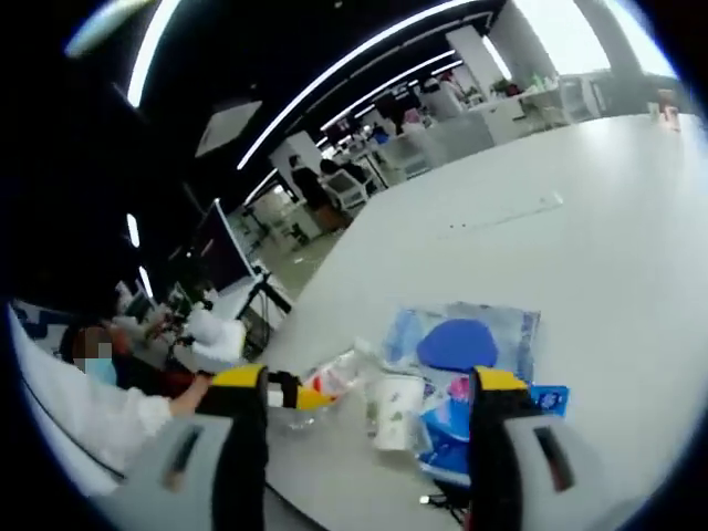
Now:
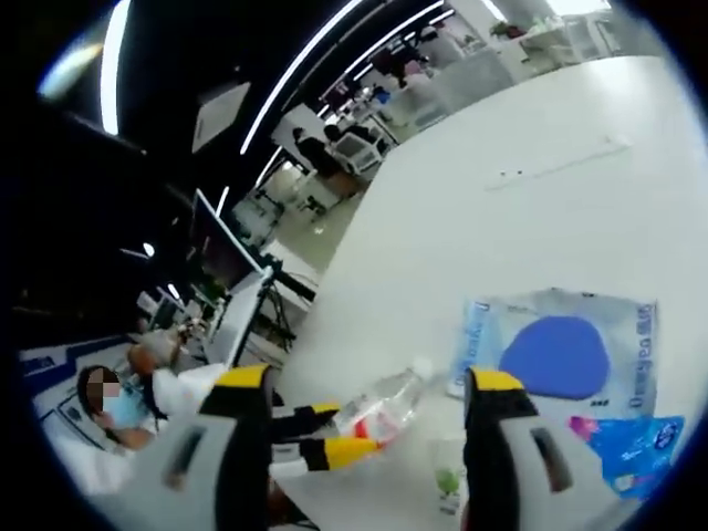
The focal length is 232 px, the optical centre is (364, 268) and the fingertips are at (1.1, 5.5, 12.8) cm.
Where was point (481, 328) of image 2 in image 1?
[407, 325]
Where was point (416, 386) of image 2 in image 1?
[358, 359]
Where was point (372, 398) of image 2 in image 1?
[326, 363]
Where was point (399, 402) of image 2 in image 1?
[345, 366]
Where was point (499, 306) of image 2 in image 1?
[421, 312]
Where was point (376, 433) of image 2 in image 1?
[328, 386]
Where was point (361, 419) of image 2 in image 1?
[317, 375]
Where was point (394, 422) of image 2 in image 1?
[341, 380]
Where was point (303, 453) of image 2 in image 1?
[283, 389]
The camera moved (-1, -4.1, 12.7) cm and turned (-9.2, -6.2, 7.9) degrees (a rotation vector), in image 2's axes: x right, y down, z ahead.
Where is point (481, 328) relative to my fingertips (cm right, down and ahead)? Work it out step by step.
Same point in image 1: (407, 325)
Lens distortion: too large to triangulate
Estimated depth ≈ 20.8 cm
Right of the camera ≈ 11.9 cm
Down from the camera ≈ 6.0 cm
Offset = (right, down, depth) - fingertips = (11.9, 6.0, 20.8) - (1.1, 5.5, 12.8) = (10.8, 0.5, 8.0) cm
Between the fingers? no
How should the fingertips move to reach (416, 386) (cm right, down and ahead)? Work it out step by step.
Same point in image 1: (358, 359)
Lens distortion: too large to triangulate
Estimated depth ≈ 20.9 cm
Right of the camera ≈ 5.3 cm
Down from the camera ≈ 12.0 cm
Offset = (right, down, depth) - fingertips = (5.3, 12.0, 20.9) - (1.1, 5.5, 12.8) = (4.2, 6.5, 8.1) cm
Between the fingers? no
